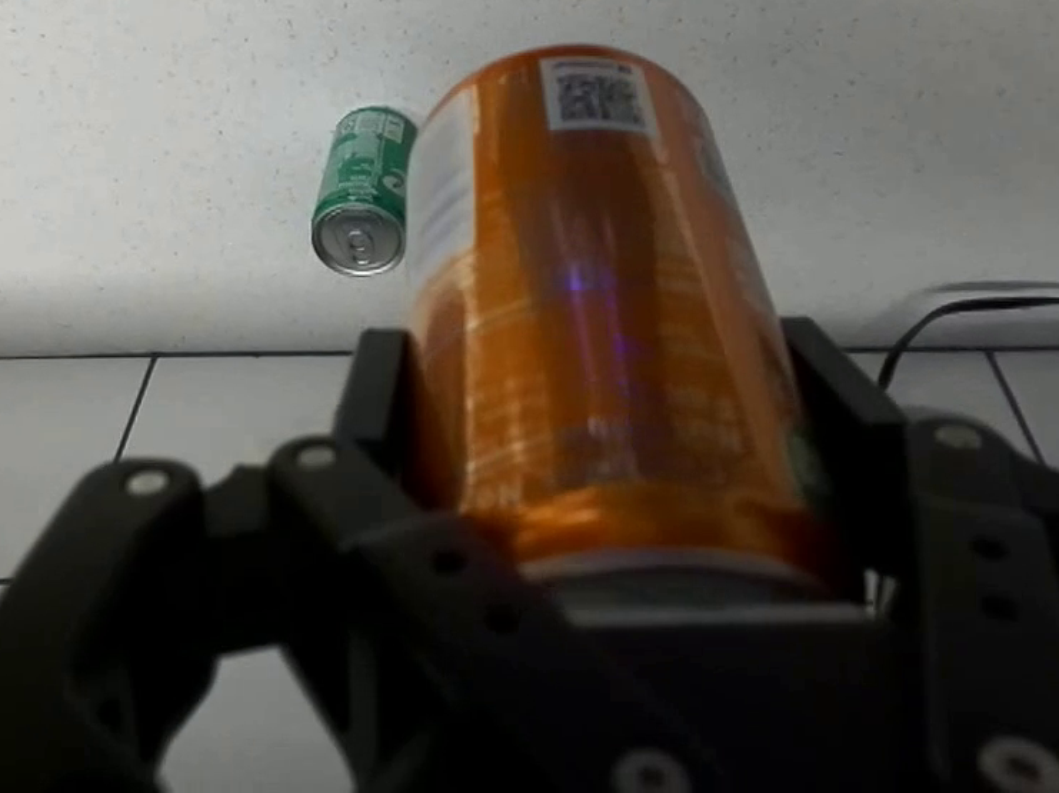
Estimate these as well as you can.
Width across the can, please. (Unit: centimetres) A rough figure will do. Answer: About 5 cm
